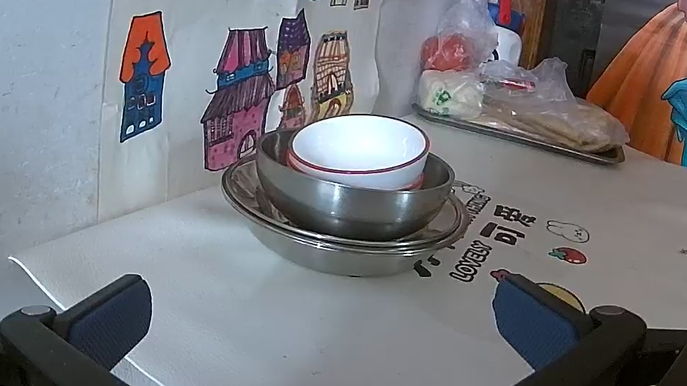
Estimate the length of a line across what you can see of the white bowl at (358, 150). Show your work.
Physical size ≈ 8.7 cm
Edge pixels: (292, 140), (425, 159)
Apparent size = sqrt((425 - 292)^2 + (159 - 140)^2) = 134 px
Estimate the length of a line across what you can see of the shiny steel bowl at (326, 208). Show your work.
Physical size ≈ 11.1 cm
Edge pixels: (258, 175), (443, 204)
Apparent size = sqrt((443 - 258)^2 + (204 - 175)^2) = 187 px
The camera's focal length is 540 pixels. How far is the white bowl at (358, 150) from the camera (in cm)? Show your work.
Depth = focal length * physical size / apparent size = 540 * 8.7 / 134 = 35.1 cm
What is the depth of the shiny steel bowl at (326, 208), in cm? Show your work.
Depth = focal length * physical size / apparent size = 540 * 11.1 / 187 = 32.1 cm
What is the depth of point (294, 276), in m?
0.307
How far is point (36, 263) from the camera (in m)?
0.265
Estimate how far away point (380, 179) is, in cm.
30.6
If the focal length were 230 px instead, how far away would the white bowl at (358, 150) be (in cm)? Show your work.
Depth = focal length * physical size / apparent size = 230 * 8.7 / 134 = 14.9 cm
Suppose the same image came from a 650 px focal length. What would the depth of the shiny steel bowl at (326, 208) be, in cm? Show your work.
Depth = focal length * physical size / apparent size = 650 * 11.1 / 187 = 38.6 cm
